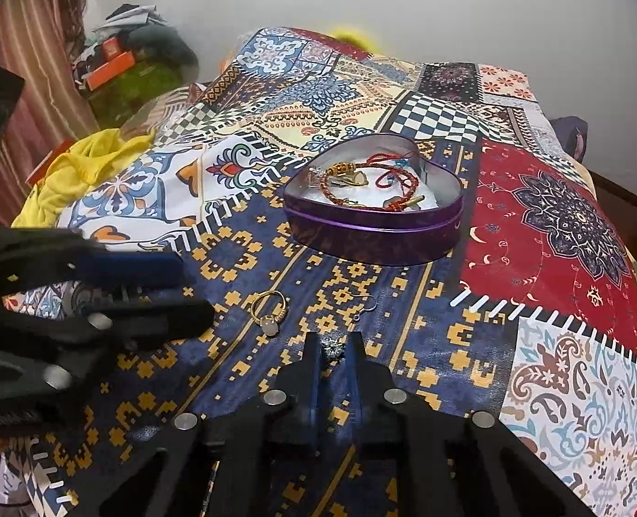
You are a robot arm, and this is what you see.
The spot at (475,292): less than 30 centimetres from camera? Reply YES or NO. YES
What's the depth to the spot at (512,243)? No need to be exact. Say it as you would aloud. Fourteen centimetres
what is distance of the heart-shaped tin @ (374,229) to the camera
No need to be exact. Say it as you would aloud. Fourteen centimetres
depth check: the small sparkly earring @ (333,351) beyond the spot at (313,87)? Reply YES or NO. NO
How far is the patchwork cloth @ (545,252) from me, looking through this camera? No need to be exact. Say it as you would aloud. Thirteen centimetres
camera to the spot at (204,407) distance pls
No need to be exact. Say it as you would aloud. Eleven centimetres
The spot at (423,323) or the spot at (193,120): which one is nearer the camera? The spot at (423,323)
